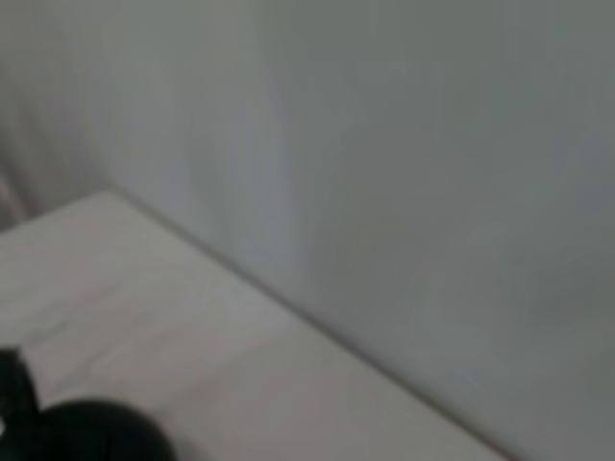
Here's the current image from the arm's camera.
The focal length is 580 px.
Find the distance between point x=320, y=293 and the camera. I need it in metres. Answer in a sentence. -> Point x=320, y=293 is at a depth of 0.460 metres.
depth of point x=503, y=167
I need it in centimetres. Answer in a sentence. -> Point x=503, y=167 is at a depth of 27.2 centimetres.
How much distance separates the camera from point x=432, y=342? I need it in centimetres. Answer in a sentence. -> The depth of point x=432, y=342 is 38.2 centimetres.
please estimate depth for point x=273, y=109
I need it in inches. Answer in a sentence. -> Point x=273, y=109 has a depth from the camera of 15.1 inches.
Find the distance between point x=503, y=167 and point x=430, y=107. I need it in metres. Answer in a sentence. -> In the real scene, point x=503, y=167 and point x=430, y=107 are separated by 0.046 metres, point to point.
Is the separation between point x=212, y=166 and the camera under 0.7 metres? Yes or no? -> Yes
